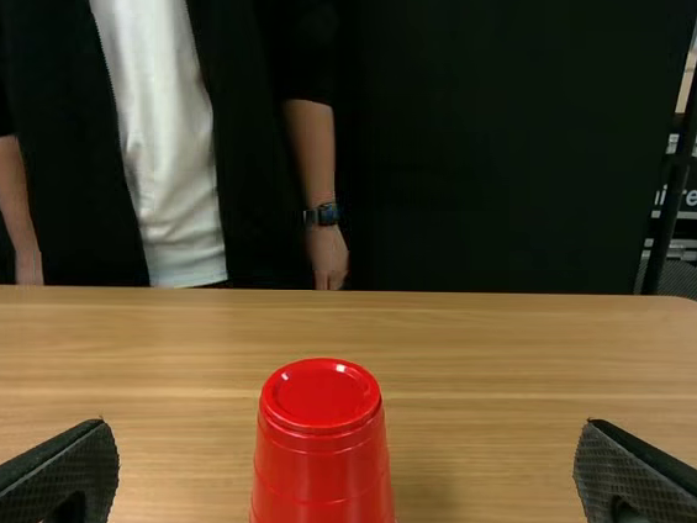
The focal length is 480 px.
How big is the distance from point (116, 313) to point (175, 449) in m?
0.272

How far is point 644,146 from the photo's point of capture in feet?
2.696

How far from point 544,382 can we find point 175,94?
0.546 m

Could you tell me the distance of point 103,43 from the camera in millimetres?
587

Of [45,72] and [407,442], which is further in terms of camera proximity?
[45,72]

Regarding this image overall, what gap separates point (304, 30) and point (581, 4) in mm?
449

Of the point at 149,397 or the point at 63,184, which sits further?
the point at 63,184

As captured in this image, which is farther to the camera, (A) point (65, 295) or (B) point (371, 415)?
(A) point (65, 295)

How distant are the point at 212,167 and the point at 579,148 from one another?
601mm

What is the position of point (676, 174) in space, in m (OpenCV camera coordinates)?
(0.661, -0.175, 0.965)

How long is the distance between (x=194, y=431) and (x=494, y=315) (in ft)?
1.215

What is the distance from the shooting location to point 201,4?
0.581m

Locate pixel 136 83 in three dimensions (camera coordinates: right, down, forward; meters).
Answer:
(-0.267, -0.225, 0.602)

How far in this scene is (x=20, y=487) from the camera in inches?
2.65

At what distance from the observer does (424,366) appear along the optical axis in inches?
18.66

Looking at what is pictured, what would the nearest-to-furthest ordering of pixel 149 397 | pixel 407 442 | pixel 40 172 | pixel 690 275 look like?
1. pixel 407 442
2. pixel 149 397
3. pixel 40 172
4. pixel 690 275

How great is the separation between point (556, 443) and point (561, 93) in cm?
61.7

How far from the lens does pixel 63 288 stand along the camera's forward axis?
25.37 inches

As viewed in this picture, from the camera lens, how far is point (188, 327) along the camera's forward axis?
1.783 ft

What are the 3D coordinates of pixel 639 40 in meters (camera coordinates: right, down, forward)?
(0.465, -0.354, 0.770)

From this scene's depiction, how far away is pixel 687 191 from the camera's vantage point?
82.80 inches

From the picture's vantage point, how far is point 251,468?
0.345 metres

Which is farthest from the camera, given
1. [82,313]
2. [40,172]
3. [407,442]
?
[40,172]
